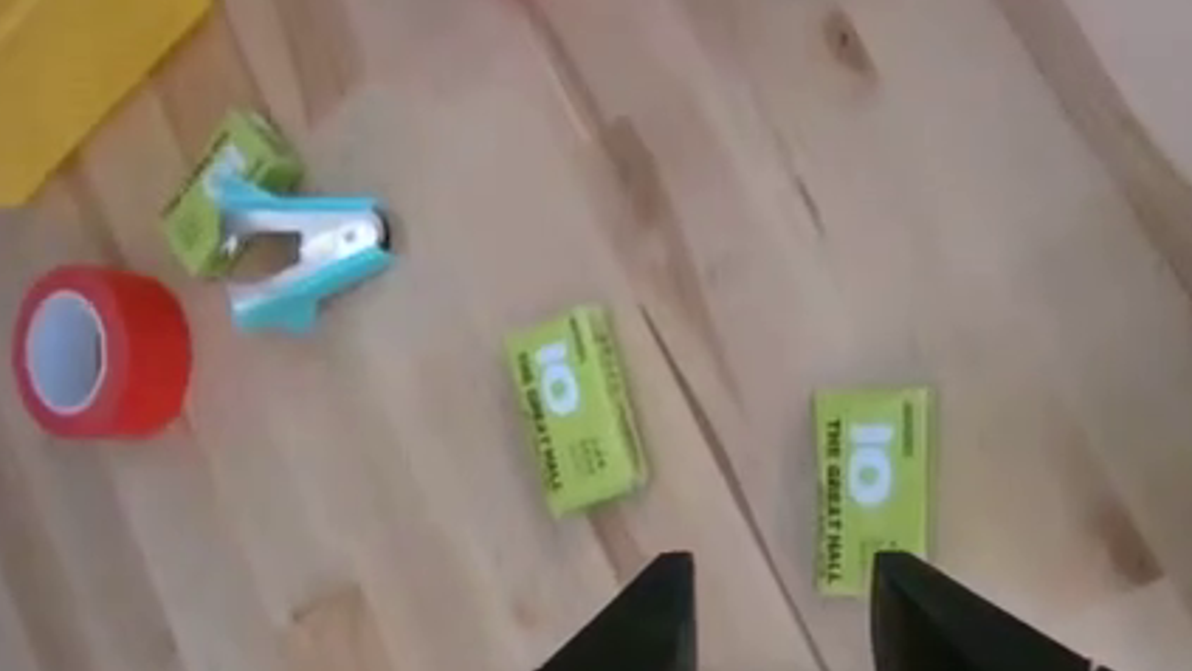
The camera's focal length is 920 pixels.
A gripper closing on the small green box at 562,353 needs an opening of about 0.029m.
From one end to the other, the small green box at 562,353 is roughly 0.052m.
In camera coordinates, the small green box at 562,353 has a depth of 0.258m.
